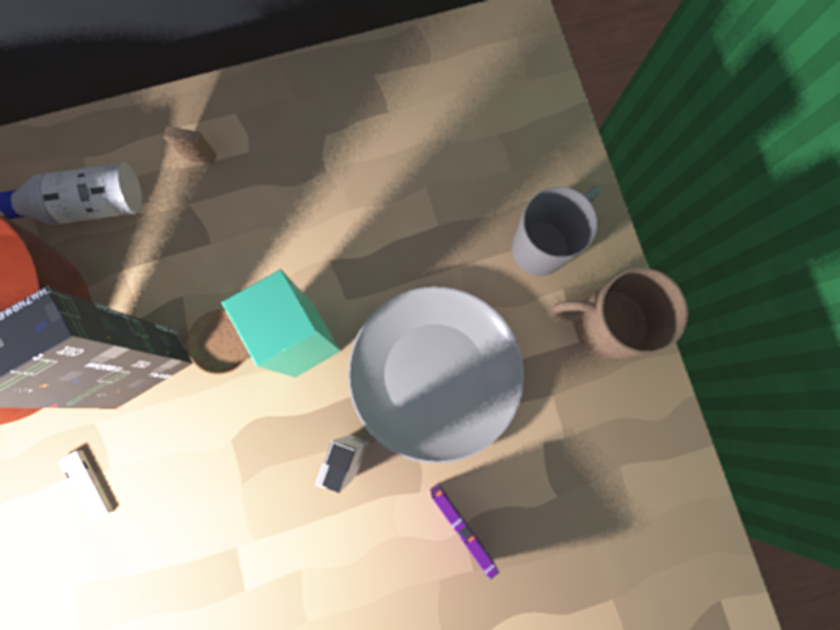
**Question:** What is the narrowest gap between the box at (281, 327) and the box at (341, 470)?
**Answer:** Roughly 0.083 m

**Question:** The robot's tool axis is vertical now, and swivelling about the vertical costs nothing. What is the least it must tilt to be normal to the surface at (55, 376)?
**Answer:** Roughly 90 deg

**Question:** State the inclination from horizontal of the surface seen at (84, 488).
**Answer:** Roughly 1 deg

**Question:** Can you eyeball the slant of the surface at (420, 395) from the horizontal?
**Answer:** Roughly 0 deg

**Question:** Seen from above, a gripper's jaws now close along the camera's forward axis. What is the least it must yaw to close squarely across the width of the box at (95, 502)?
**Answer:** Roughly 58 deg

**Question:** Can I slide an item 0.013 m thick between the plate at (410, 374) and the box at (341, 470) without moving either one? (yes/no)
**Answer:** No

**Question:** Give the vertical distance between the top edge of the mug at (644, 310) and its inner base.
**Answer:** Roughly 0.089 m

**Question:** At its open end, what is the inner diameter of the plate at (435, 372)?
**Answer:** Roughly 0.181 m

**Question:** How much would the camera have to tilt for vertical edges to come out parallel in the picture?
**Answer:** Roughly 80 deg

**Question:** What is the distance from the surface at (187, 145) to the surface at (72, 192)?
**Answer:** Roughly 0.127 m

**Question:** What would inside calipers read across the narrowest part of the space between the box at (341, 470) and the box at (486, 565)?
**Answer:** Roughly 0.078 m

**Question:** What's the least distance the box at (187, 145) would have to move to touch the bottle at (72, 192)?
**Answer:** Roughly 0.052 m

